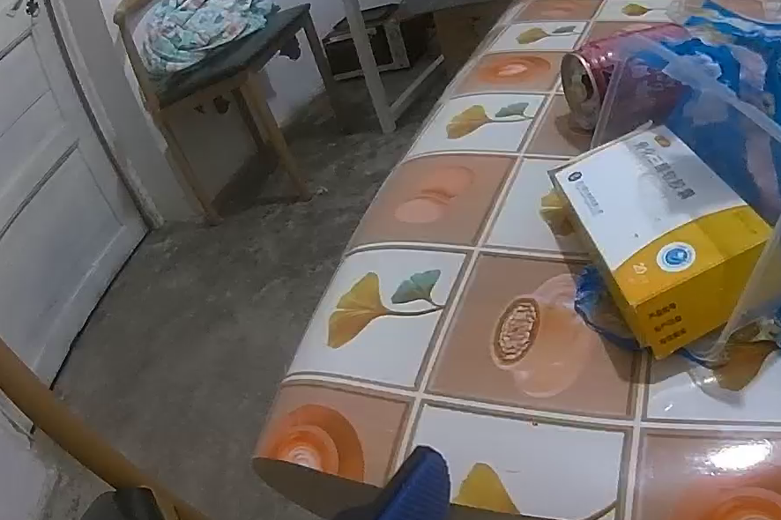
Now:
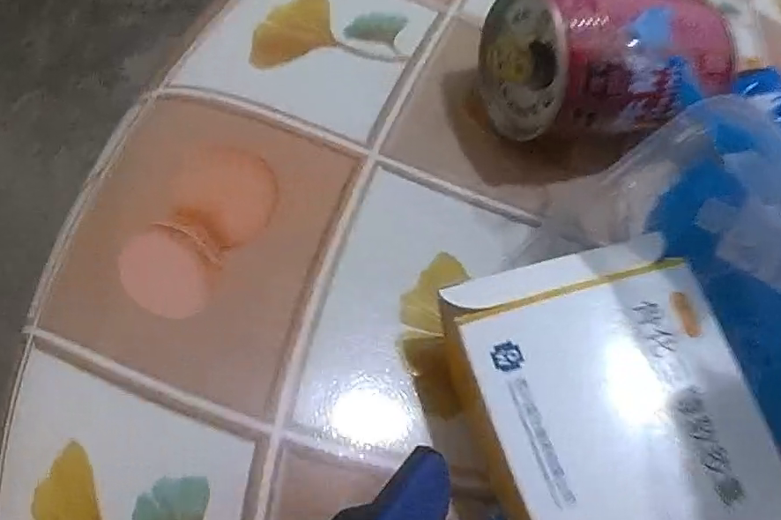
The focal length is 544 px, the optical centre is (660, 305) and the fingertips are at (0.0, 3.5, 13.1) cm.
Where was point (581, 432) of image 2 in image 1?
[607, 190]
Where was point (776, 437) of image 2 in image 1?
[722, 178]
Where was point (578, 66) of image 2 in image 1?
[600, 76]
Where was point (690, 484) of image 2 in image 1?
[662, 195]
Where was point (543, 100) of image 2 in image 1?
[594, 100]
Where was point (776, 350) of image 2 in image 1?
[722, 148]
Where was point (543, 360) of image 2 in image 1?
[591, 173]
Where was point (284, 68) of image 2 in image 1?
[467, 135]
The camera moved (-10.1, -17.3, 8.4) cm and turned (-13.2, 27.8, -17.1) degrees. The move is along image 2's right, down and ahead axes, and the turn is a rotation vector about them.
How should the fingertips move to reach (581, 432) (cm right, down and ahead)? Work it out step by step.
In image 1: (607, 190)
Lens distortion: small
Corrected for the turn = (607, 190) rotated by (13.2, -27.8, 17.1) degrees = (358, -47)
Disparity in y = -47 - 432 = -479 px
Pixels from centre = -47 - 305 = -352 px
Depth = (focal length · move down - pixels from centre · move ahead) / disparity = (544 · (-17.3) - (-352) · 8.4) / (-479) = (-9411.2 - (-2956.8)) / (-479) = -6454.4 / (-479) = 13.5 cm
Right of the camera = (x - centre x) · depth / focal length = (581 - 660) · 13.5 / 544 = -2.0 cm
Down from the camera = (y - centre y) · depth / focal length = (432 - 305) · 13.5 / 544 = 3.2 cm
From the fingertips = (right, down, depth) - fingertips = (-2.0, 3.2, 13.5) - (0.0, 3.5, 13.1) = (-2.0, -0.3, 0.4) cm
If I closed now, would that point be between the fingertips? maybe
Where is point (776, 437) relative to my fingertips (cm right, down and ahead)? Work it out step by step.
In image 1: (722, 178)
Lens distortion: small
Corrected for the turn = (722, 178) rotated by (13.2, -27.8, 17.1) degrees = (507, 10)
Disparity in y = 10 - 437 = -427 px
Pixels from centre = 10 - 305 = -295 px
Depth = (focal length · move down - pixels from centre · move ahead) / disparity = (544 · (-17.3) - (-295) · 8.4) / (-427) = (-9411.2 - (-2478)) / (-427) = -6933.2 / (-427) = 16.2 cm
Right of the camera ≈ 3.6 cm
Down from the camera ≈ 4.1 cm
From the fingertips = (right, down, depth) - fingertips = (3.6, 4.1, 16.2) - (0.0, 3.5, 13.1) = (3.6, 0.6, 3.1) cm
If I closed now, would that point be between the fingertips? no
